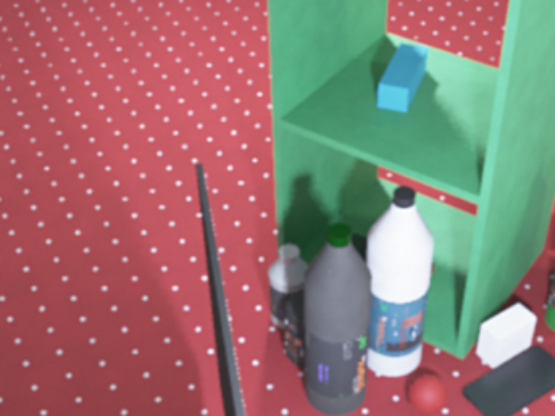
- How far back from the lens is the ball at column 428, row 394?
Options: 1.85 m | 0.87 m | 1.27 m | 2.69 m
- 1.27 m
- Would you say the spot at pixel column 373, row 352 or the spot at pixel column 318, row 231 is farther from the camera?
Options: the spot at pixel column 373, row 352 | the spot at pixel column 318, row 231
- the spot at pixel column 318, row 231
- Can you tell how far the spot at pixel column 196, row 332 is from the camera?
Options: 2.31 m | 1.44 m
- 1.44 m
- Is the bottle at column 284, row 281 more distant from the camera than 1.1 m?
Options: Yes | No
- Yes
- Estimate the camera's range to the phone at column 515, row 384.
Options: 4.86 m | 2.54 m | 9.31 m | 1.33 m
- 1.33 m
- Guess how far the spot at pixel column 297, row 300 is from the lens.
Options: 4.80 m | 0.71 m | 1.35 m | 2.54 m
- 1.35 m
